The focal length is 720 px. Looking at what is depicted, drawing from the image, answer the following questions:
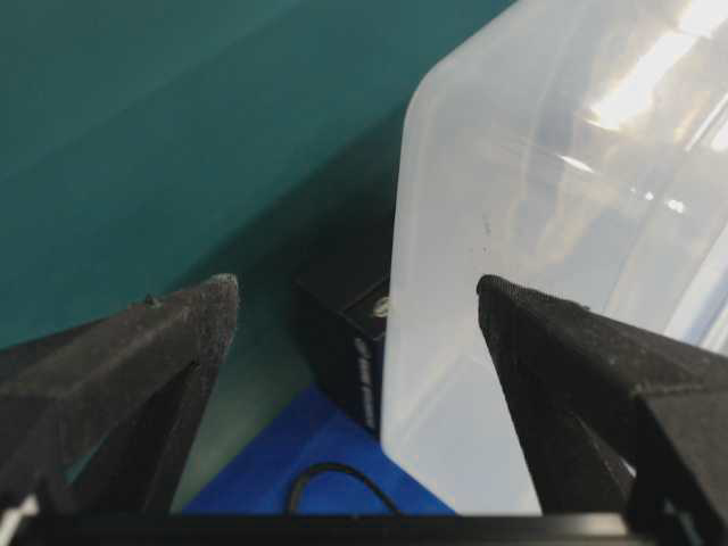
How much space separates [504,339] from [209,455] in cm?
21.1

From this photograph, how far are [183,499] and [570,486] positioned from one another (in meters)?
0.235

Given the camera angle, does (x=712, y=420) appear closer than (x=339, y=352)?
Yes

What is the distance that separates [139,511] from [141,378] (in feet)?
0.084

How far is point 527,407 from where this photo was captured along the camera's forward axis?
0.138 meters

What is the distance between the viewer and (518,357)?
141 millimetres

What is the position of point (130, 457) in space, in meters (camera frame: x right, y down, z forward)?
(-0.039, 0.034, 0.129)

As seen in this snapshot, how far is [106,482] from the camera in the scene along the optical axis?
126 mm

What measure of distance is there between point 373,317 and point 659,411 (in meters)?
0.188

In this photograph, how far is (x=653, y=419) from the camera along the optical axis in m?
0.088

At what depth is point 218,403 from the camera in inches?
12.51

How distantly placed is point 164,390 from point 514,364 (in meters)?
0.068

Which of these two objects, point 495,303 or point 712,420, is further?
point 495,303

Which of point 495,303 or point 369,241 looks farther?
point 369,241

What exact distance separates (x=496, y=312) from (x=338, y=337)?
0.142 m

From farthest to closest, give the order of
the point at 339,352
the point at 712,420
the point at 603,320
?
1. the point at 339,352
2. the point at 603,320
3. the point at 712,420

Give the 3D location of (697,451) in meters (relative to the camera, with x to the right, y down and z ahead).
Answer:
(0.042, 0.022, 0.086)

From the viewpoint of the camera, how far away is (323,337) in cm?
30.3

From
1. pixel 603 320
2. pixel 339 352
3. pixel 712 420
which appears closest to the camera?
pixel 712 420

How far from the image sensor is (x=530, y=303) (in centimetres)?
13.9

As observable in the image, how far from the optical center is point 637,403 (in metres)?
0.091

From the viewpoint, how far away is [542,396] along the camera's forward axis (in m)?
0.137

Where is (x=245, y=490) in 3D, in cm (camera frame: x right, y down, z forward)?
(-4.7, 9.9, 32.3)
